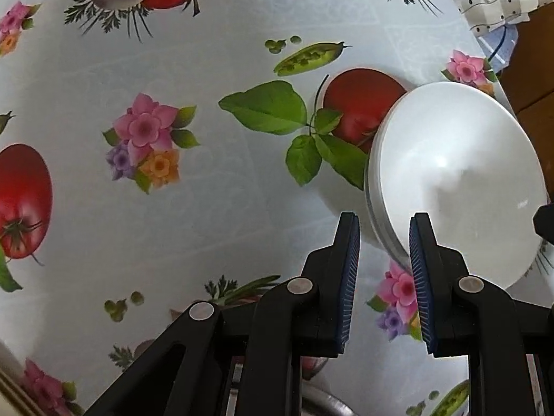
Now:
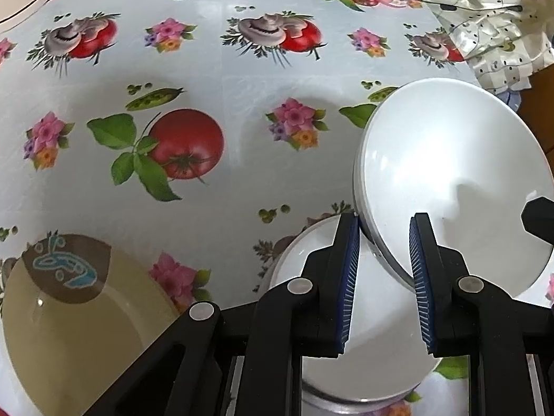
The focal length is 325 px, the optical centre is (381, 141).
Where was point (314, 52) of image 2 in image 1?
[192, 3]
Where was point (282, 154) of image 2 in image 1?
[128, 202]
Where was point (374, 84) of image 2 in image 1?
[289, 42]
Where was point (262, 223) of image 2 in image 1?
[113, 322]
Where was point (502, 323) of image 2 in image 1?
on the gripper
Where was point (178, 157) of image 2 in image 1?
[10, 224]
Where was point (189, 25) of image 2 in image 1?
[34, 5]
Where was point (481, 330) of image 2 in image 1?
on the gripper
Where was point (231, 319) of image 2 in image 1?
on the gripper
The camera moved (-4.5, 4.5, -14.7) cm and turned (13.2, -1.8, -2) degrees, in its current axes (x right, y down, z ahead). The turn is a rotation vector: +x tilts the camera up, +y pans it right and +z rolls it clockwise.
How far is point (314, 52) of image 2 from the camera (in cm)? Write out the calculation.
In image 1: (192, 3)
Lens distortion: too large to triangulate
Depth by eye ~ 35.0 cm
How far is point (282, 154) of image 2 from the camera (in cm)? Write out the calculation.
In image 1: (128, 202)
Lens distortion: too large to triangulate
Depth by eye ~ 26.8 cm
